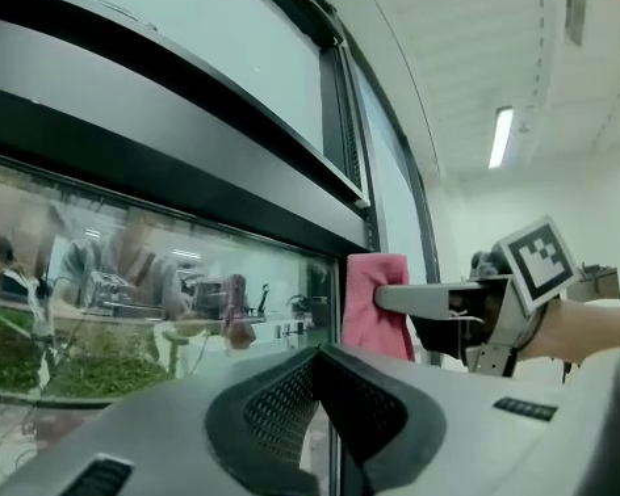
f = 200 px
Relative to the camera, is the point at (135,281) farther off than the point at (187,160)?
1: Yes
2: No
1: Yes
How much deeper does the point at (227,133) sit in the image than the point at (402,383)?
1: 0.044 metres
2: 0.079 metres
2: 0.079 metres
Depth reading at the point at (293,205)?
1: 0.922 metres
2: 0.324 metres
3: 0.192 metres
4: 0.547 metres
3: 0.192 metres
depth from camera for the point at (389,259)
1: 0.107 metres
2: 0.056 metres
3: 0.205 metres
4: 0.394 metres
3: 0.205 metres
